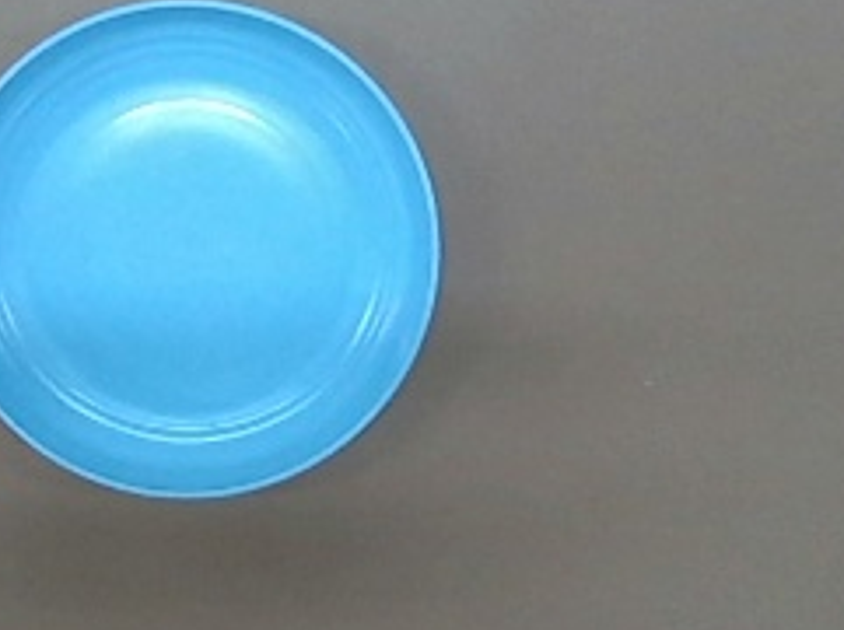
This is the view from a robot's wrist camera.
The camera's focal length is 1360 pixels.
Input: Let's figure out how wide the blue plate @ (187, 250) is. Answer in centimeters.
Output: 19.8 cm
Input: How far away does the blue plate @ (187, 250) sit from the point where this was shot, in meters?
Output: 0.550 m
